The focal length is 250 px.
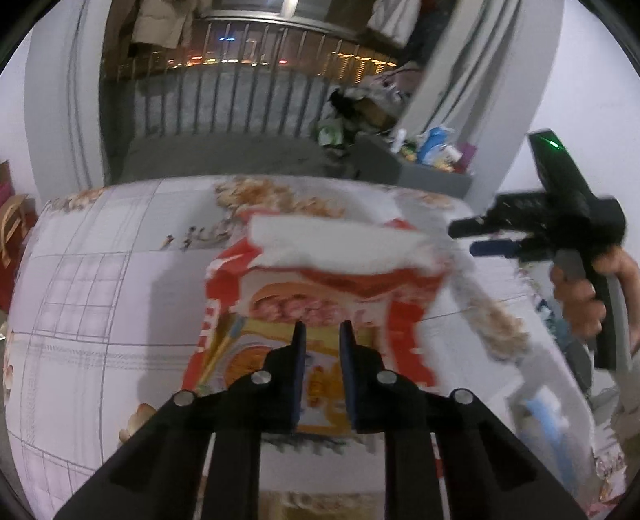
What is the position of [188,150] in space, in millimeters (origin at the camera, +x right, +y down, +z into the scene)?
(-947, -806, 1517)

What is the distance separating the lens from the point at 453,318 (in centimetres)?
23.4

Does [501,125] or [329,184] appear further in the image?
[501,125]

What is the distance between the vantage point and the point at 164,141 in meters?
1.58

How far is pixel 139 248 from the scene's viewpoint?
0.20 meters

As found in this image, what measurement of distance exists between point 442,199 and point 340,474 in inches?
18.20

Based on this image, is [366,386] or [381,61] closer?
[366,386]

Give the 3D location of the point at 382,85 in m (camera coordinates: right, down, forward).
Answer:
(0.379, -1.055, 1.215)

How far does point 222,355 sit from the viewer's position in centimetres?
13.7

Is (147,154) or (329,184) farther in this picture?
(147,154)

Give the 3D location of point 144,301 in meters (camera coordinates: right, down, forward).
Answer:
(-0.142, 0.032, 0.166)

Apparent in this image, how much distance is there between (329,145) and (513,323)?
6.596 feet

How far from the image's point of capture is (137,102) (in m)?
1.35

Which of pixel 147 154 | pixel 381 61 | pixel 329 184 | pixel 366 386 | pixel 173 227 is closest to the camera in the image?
pixel 366 386

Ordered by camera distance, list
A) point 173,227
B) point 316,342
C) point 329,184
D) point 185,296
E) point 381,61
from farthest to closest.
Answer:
point 381,61 → point 329,184 → point 173,227 → point 185,296 → point 316,342

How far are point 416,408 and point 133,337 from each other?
18.7cm

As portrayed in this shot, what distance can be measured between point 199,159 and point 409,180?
4.314ft

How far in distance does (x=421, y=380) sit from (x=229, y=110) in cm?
222.3

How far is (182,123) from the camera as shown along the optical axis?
5.445 ft

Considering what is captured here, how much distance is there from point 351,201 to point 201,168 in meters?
1.37

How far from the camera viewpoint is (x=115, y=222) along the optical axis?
0.21 metres

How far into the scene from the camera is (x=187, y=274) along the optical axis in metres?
0.20

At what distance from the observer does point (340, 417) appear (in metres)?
0.11
